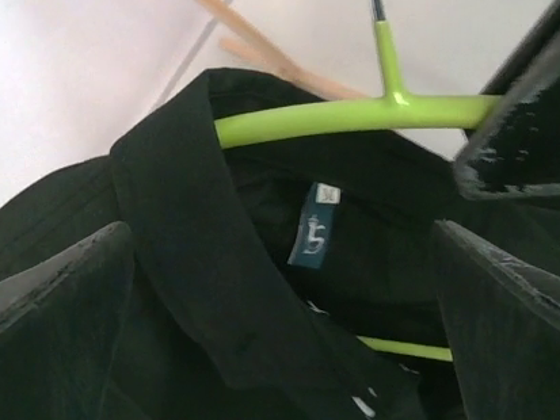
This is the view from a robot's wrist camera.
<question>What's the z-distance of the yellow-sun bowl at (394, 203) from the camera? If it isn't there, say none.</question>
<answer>none</answer>
<question>How far does the camera sit from the spot at pixel (31, 140)?</question>
<answer>The spot at pixel (31, 140) sits about 683 mm away.</answer>
<question>Is the separation between the spot at pixel (529, 324) and the camera under 210 mm? True or false?</question>
<answer>true</answer>
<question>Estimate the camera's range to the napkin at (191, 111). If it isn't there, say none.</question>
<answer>none</answer>
<question>Find the shirt. Give the pixel, then the depth in millimeters. If it isn't there, say none.</question>
<answer>(190, 277), 168 mm</answer>
